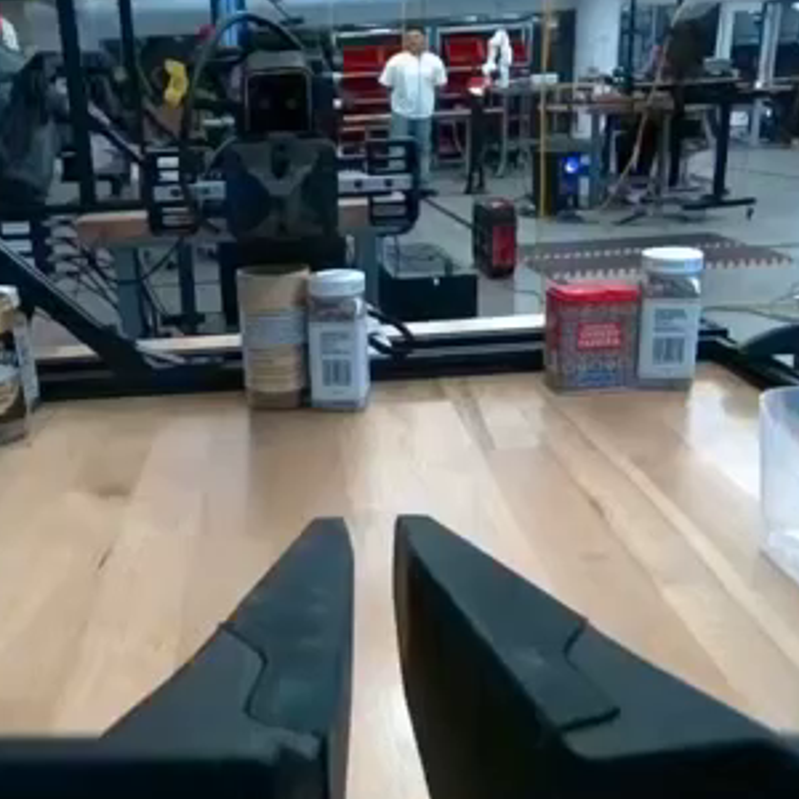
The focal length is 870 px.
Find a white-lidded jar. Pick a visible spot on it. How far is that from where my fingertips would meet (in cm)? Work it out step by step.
Where the fingertips would meet: at (361, 571), depth ≈ 10.9 cm
White-lidded jar: at (672, 267), depth ≈ 66.0 cm
Forward = object depth − fingertip depth = 66.0 − 10.9 = 55.1 cm
Right of the fingertips ≈ 29.1 cm
Down from the fingertips ≈ -13.8 cm
Distance = √(forward² + right² + down²) = √(55.1² + 29.1² + (-13.8)²) = 63.8 cm
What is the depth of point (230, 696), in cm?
6.3
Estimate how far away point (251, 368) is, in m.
0.699
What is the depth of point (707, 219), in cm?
512.8
